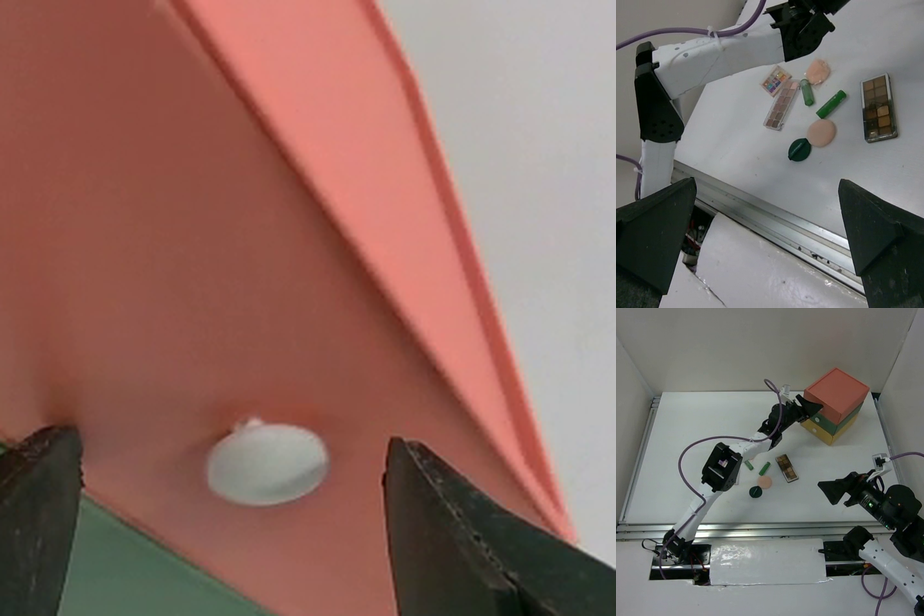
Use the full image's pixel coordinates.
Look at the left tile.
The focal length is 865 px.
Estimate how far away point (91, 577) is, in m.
0.188
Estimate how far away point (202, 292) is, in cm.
12.5
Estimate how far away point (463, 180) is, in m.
0.501
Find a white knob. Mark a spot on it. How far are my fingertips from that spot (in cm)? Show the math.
Where the fingertips would meet: at (225, 455), depth ≈ 14.9 cm
White knob: at (266, 463), depth ≈ 15.3 cm
Ahead = object depth - fingertip depth = 15.3 - 14.9 = 0.4 cm
Right of the fingertips ≈ 0.7 cm
Down from the fingertips ≈ 0.2 cm
Straight-line distance = sqrt(ahead^2 + right^2 + down^2) = sqrt(0.4^2 + 0.7^2 + 0.2^2) = 0.8 cm
